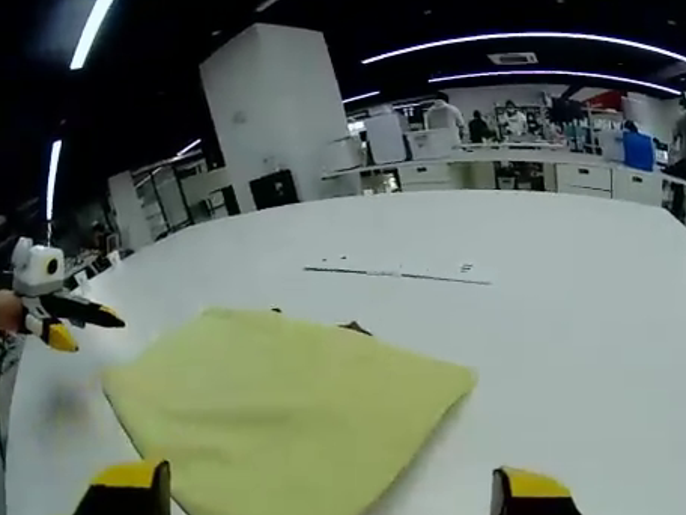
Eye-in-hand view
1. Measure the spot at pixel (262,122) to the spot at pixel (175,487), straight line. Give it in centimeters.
about 305.5 centimeters
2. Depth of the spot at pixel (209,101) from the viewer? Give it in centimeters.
about 297.4 centimeters
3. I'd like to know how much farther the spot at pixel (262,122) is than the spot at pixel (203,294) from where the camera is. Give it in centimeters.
about 224.1 centimeters
